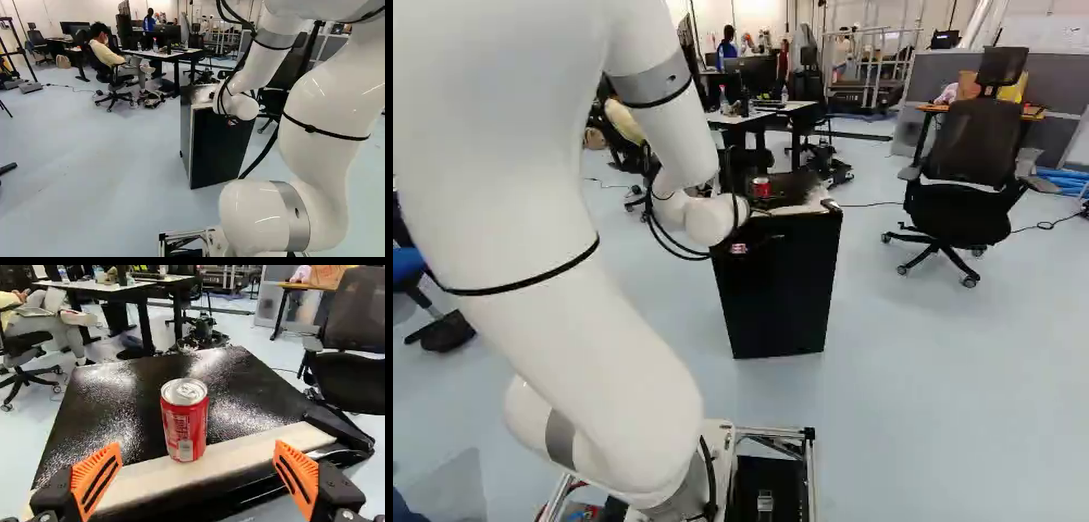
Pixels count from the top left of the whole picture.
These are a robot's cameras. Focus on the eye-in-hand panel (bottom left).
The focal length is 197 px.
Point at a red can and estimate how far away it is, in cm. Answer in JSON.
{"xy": [185, 424], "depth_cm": 22.3}
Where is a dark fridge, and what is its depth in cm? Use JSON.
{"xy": [104, 409], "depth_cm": 35.3}
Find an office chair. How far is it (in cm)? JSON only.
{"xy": [368, 329], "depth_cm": 115.4}
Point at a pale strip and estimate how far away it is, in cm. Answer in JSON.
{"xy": [236, 457], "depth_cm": 27.4}
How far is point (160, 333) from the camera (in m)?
3.12
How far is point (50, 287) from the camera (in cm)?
158.1
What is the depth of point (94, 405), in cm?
36.0
